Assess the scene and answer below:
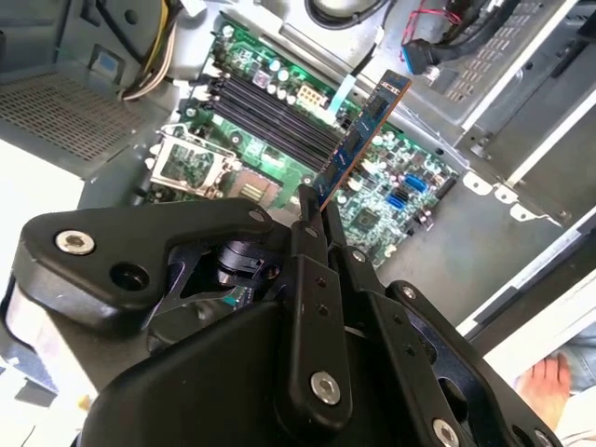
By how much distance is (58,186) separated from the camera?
19.5 centimetres

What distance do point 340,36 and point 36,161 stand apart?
0.236 m

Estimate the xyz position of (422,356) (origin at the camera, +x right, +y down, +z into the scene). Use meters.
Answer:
(0.028, 0.030, 0.082)

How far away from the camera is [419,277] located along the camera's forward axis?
0.334m

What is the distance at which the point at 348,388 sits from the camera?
65 mm

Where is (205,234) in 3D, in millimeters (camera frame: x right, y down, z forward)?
(-23, 3, 93)

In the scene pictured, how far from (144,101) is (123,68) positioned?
30 millimetres

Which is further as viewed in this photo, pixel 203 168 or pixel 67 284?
pixel 203 168

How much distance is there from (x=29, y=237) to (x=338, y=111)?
0.278 m

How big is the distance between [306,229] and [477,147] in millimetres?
275

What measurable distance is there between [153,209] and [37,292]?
31 millimetres

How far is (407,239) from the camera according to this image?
1.236 ft

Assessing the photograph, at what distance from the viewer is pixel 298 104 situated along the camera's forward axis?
1.017ft

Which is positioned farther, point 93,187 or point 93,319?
point 93,187

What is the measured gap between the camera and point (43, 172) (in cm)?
19.1

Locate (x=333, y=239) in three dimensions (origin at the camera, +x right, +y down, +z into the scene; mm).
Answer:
(14, 6, 137)

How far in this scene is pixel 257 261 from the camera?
11.2 centimetres

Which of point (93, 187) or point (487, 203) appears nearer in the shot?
point (93, 187)

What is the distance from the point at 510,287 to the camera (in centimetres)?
21.6

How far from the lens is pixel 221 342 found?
7.0cm

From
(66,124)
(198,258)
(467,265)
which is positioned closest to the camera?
(198,258)

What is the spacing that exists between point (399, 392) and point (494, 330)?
189 mm

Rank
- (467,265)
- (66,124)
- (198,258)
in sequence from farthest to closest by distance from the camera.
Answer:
(467,265) → (66,124) → (198,258)
